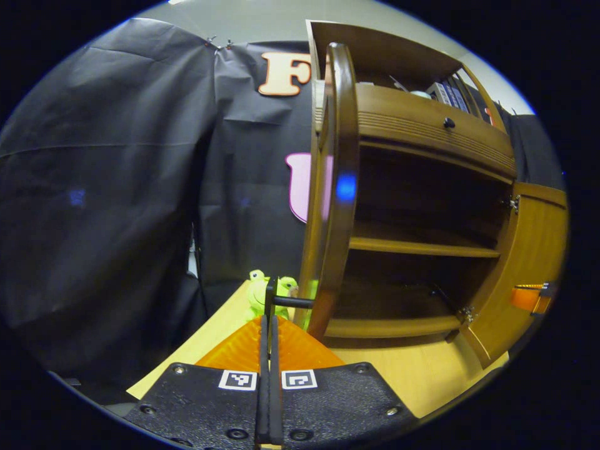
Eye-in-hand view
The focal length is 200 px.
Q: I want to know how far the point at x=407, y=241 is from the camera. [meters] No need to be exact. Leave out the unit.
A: 0.43
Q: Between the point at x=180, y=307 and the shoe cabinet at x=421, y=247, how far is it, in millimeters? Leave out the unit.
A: 801
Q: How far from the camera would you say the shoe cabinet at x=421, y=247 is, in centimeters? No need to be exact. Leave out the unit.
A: 39
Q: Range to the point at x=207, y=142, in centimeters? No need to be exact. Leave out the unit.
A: 56
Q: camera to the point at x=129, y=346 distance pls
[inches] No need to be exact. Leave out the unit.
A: 13
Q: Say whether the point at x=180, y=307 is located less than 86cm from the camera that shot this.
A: yes
